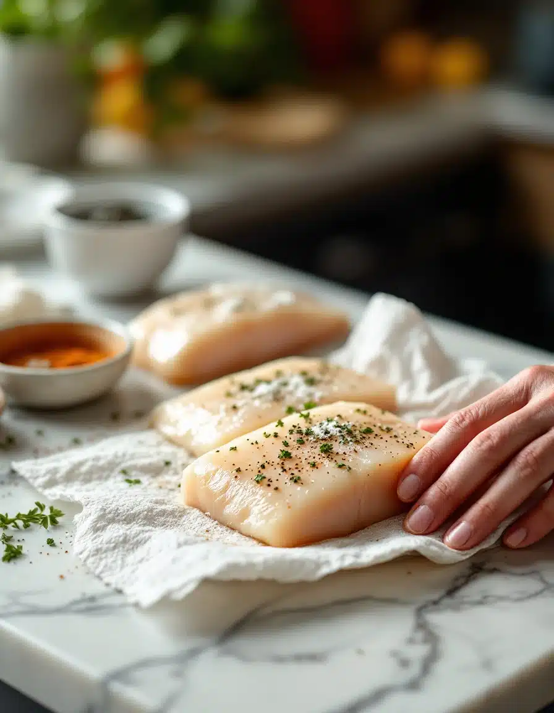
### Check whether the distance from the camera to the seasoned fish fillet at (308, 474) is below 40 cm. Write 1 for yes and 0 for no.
0

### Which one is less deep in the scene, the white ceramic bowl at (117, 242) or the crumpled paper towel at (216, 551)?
The crumpled paper towel

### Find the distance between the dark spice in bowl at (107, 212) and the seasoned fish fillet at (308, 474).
35.2 cm

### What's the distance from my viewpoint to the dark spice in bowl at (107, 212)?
104.2 cm

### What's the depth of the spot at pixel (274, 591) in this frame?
72.7 cm

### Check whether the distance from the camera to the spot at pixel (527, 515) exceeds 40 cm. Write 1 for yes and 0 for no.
1

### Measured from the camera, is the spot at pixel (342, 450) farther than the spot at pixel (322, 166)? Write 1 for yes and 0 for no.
0

